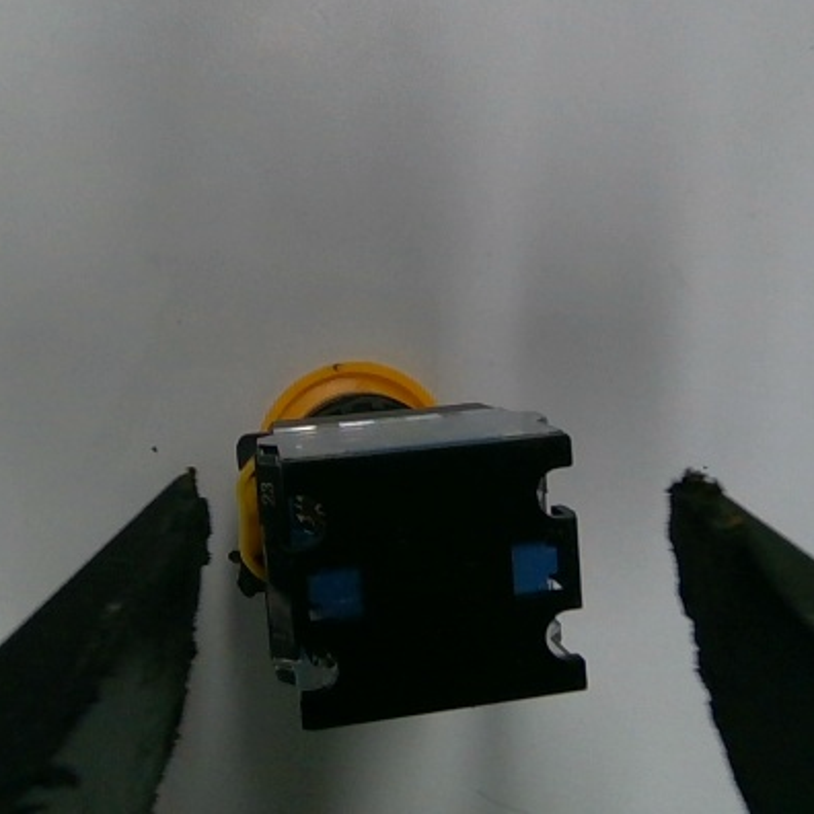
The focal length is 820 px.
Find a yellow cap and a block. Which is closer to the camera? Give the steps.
Yellow cap: at (346, 389), depth ≈ 15.8 cm
Block: at (420, 568), depth ≈ 9.1 cm
Compare the depths: 9.1 < 15.8
Answer: block
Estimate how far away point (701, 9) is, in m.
0.18
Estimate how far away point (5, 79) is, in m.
0.16
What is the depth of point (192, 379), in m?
0.16
